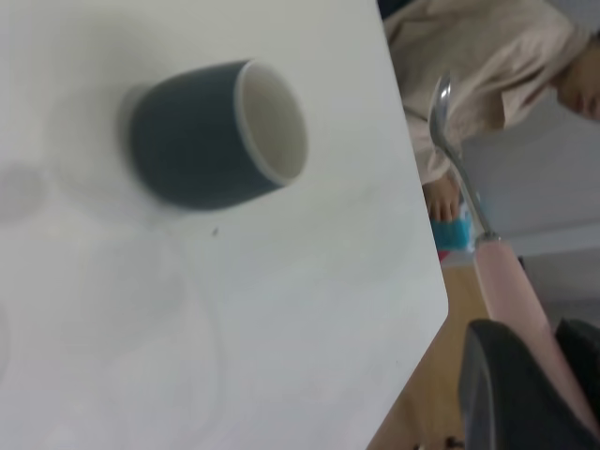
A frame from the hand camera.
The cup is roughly 112 mm across.
